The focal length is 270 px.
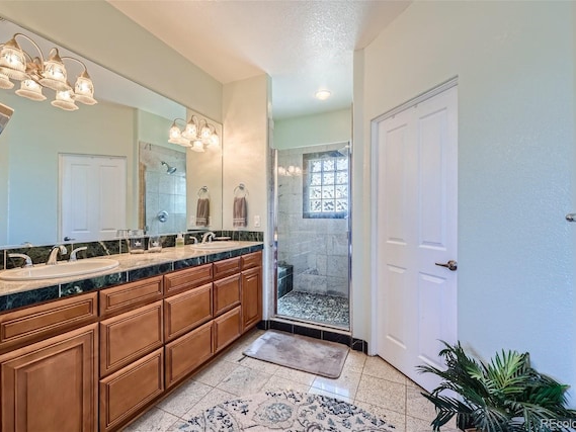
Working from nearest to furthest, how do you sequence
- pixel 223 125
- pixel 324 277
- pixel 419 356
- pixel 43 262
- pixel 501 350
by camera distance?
pixel 501 350 < pixel 43 262 < pixel 419 356 < pixel 223 125 < pixel 324 277

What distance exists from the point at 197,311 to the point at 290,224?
7.41 ft

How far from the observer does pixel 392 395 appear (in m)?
1.81

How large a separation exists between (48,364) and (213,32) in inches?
95.4

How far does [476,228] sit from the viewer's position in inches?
56.9

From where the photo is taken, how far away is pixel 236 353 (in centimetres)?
233

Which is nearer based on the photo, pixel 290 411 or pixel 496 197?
pixel 496 197

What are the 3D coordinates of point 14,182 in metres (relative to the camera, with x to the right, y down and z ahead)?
(-1.61, -0.20, 1.53)

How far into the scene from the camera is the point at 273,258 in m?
2.94

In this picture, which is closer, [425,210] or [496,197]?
[496,197]

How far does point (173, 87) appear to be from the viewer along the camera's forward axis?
7.94ft

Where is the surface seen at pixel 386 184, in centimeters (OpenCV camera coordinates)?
(80, -26, 221)

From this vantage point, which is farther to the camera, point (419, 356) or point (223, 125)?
point (223, 125)

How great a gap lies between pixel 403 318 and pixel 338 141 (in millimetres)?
2527

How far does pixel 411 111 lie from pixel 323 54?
3.49ft

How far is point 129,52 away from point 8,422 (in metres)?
2.31

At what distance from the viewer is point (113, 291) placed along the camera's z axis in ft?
4.46

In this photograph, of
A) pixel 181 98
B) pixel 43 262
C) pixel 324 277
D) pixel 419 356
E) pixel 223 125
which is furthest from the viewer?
pixel 324 277

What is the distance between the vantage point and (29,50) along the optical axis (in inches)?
59.8

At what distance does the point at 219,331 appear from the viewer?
84.6 inches

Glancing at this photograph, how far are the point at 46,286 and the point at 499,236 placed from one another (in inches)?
82.0

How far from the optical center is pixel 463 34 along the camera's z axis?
4.97ft

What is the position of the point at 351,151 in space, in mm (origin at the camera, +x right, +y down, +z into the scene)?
(587, -601, 2491)
